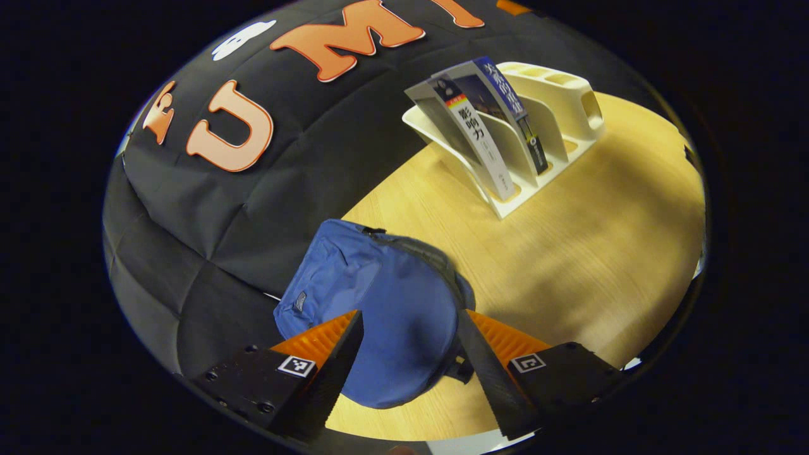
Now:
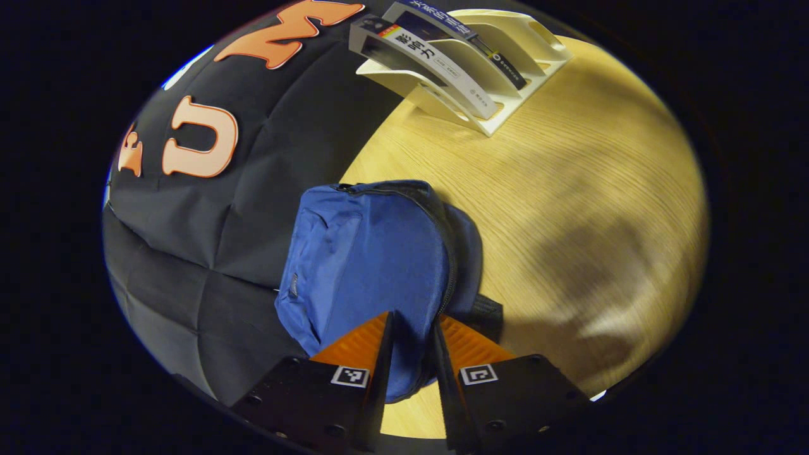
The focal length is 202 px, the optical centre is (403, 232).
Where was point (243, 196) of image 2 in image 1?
[257, 201]
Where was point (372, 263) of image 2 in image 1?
[389, 311]
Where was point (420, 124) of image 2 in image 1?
[443, 182]
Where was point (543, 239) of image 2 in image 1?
[518, 313]
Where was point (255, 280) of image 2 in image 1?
[248, 281]
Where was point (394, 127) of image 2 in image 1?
[417, 176]
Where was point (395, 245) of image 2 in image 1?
[412, 303]
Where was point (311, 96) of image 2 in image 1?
[350, 124]
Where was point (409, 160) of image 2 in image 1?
[426, 215]
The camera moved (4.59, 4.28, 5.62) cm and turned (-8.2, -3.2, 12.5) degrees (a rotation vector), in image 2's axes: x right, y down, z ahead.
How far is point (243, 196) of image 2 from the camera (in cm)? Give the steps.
Match in image 1: (257, 201)
Lens distortion: too large to triangulate
Depth by eye ≈ 52.3 cm
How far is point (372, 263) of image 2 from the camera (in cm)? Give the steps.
Match in image 1: (389, 311)
Lens distortion: too large to triangulate
Depth by eye ≈ 18.9 cm
